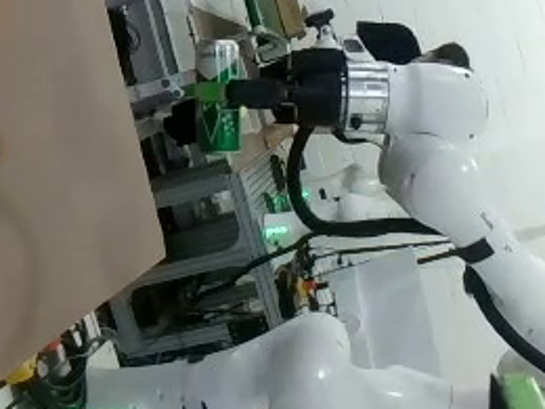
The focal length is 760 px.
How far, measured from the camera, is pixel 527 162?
11.296ft

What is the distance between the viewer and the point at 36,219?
86.1cm

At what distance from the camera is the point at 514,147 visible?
135.41 inches

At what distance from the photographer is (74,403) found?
1.00 metres

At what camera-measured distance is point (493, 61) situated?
132.65 inches

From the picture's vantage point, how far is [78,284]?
93.2cm

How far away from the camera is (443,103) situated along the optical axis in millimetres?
828

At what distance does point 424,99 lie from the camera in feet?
2.72

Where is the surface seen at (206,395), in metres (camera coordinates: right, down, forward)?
(-0.088, 0.258, 1.003)

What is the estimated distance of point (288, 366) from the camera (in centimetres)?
94.1
